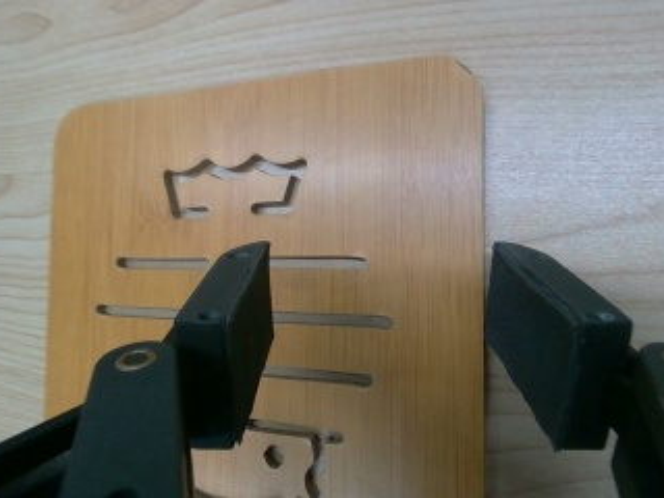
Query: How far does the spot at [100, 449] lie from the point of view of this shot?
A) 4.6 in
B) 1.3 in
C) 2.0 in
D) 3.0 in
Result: C)
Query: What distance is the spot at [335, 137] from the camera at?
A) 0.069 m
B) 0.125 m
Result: B)
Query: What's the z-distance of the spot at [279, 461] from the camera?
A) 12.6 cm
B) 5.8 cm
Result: A)
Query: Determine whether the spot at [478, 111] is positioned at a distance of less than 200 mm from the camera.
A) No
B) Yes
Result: B)
